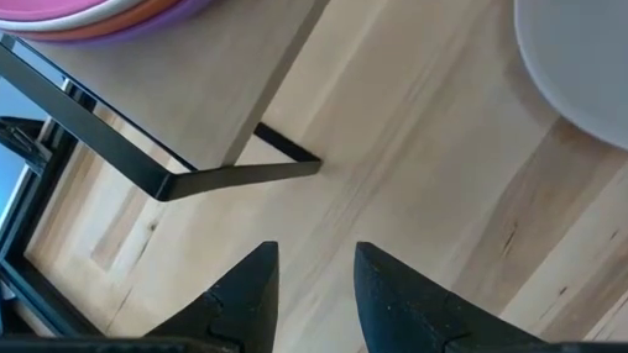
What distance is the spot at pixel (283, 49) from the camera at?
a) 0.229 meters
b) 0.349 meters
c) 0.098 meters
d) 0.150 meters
d)
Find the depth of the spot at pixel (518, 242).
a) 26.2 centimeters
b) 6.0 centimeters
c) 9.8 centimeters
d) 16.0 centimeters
a)
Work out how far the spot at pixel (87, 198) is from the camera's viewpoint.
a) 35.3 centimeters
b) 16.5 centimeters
a)
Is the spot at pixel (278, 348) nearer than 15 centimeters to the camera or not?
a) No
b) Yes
a)
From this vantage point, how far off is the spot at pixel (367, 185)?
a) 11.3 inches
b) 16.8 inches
a)
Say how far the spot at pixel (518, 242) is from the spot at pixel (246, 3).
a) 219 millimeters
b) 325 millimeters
a)
